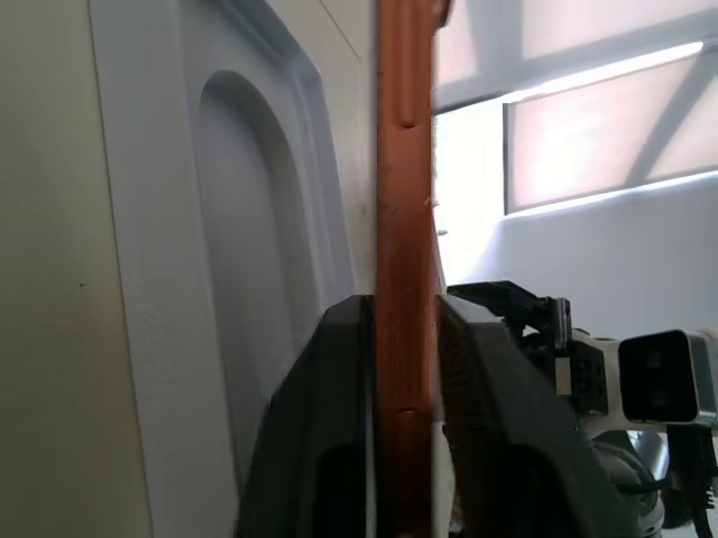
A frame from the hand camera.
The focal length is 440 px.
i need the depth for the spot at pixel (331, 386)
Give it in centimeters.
Its depth is about 6.8 cm.
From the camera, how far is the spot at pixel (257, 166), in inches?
Depth: 6.8 in.
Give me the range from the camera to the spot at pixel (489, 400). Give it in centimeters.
About 6.5 cm from the camera.
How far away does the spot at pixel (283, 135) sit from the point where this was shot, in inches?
It's roughly 7.1 in from the lens.
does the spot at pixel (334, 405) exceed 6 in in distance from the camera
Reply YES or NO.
NO
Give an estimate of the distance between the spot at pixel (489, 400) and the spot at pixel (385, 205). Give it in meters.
roughly 0.035 m
